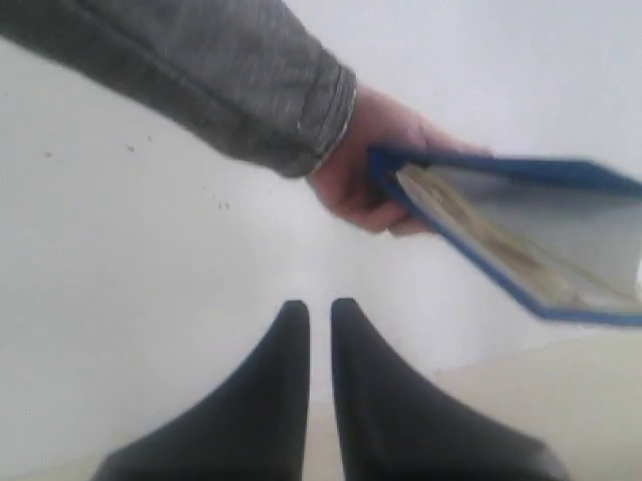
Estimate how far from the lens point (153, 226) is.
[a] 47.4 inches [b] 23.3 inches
[b] 23.3 inches
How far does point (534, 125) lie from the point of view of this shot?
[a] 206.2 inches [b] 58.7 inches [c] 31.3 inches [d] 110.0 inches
[c] 31.3 inches
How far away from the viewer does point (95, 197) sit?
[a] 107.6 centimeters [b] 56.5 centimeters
[b] 56.5 centimeters
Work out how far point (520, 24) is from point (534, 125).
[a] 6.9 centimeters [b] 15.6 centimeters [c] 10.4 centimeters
[b] 15.6 centimeters
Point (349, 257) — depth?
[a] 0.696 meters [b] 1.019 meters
[a] 0.696 meters
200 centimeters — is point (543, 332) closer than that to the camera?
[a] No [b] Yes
[b] Yes
